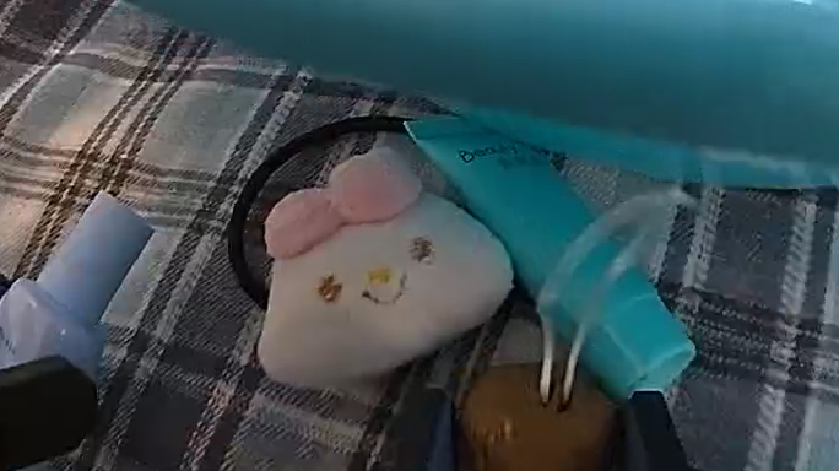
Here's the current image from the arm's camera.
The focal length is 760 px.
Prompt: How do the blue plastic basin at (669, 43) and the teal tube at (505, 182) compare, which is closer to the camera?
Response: The blue plastic basin sits closer.

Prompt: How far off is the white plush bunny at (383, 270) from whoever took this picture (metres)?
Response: Around 0.13 metres.

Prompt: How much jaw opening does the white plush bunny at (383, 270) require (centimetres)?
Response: I'd say 4 centimetres.

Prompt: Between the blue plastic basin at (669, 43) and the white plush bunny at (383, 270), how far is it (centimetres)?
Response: Straight line: 8 centimetres.

